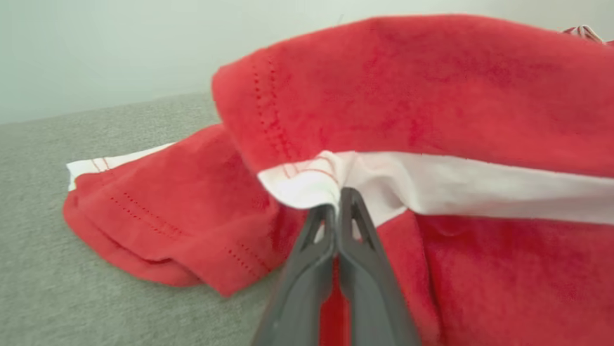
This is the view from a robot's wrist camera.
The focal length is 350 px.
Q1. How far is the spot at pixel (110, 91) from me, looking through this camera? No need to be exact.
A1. 40 cm.

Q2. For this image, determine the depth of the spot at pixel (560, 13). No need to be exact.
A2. 61 cm.

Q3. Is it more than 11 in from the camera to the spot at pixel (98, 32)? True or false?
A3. True.

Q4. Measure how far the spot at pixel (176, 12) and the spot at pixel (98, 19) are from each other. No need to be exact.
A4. 8 cm.

